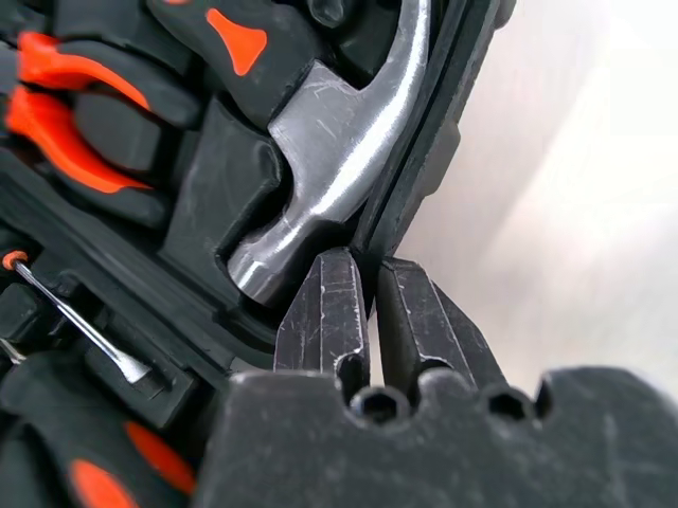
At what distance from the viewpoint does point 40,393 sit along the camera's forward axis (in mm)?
100

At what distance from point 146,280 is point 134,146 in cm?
3.4

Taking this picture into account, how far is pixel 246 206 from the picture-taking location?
0.310 feet

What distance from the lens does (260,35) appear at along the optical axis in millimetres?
90

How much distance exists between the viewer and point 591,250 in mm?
121

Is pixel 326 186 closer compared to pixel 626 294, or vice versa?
pixel 326 186

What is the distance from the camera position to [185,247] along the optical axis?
0.336 ft

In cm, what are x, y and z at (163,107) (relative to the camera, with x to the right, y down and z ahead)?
(-4.1, -3.5, 10.1)

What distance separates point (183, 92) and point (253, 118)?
0.02 meters

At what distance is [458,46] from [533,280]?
0.246 ft

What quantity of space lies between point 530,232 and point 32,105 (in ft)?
0.52

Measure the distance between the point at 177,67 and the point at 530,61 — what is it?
4.29 inches

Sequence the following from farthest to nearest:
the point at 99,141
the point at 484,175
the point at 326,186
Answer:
the point at 484,175 > the point at 99,141 > the point at 326,186

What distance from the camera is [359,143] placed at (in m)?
0.08

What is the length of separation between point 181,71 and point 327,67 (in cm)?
4.0

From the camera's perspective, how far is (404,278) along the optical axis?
2.95 inches

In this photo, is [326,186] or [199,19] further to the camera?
[199,19]

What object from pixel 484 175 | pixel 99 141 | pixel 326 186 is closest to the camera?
pixel 326 186

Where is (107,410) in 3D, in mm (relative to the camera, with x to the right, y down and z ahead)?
(-56, 39, 101)

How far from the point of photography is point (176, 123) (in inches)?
3.99

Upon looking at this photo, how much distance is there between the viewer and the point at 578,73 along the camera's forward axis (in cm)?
13.1

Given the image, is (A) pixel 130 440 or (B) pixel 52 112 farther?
(B) pixel 52 112

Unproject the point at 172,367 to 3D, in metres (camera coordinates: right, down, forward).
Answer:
(-0.040, 0.029, 0.104)
